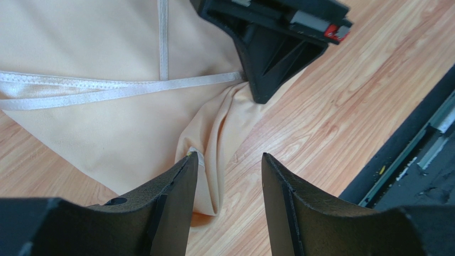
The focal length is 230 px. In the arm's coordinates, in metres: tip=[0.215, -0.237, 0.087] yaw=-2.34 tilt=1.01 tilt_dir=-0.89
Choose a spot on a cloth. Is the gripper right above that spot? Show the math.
Cloth: pixel (123, 88)
Spot straight below the gripper: (219, 159)
Gap right in the image: about -0.085 m
Gap up in the image: about 0.064 m
Image right, in the arm's axes = (cos(yaw), sin(yaw)) = (cos(-2.34), sin(-2.34)) = (-0.696, -0.718)
Image up, in the arm's axes = (-sin(yaw), cos(yaw)) = (0.718, -0.696)
Move = gap right * image right + gap up * image up = -0.085 * (-0.696, -0.718) + 0.064 * (0.718, -0.696) = (0.105, 0.016) m
Target = tip + move = (0.215, -0.237) + (0.105, 0.016) = (0.320, -0.221) m
Distance to move = sqrt(0.105^2 + 0.016^2) = 0.106 m
Lined up (within 0.02 m)? 0.106 >= 0.02, so no
